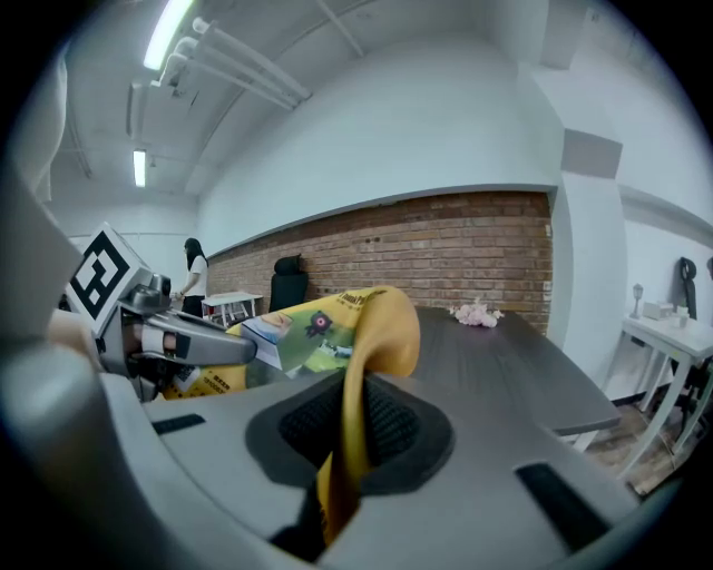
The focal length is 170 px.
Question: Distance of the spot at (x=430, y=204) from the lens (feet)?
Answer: about 3.0 feet

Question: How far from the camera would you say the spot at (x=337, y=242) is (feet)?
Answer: about 4.1 feet

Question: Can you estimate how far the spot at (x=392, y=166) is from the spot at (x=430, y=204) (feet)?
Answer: about 1.0 feet

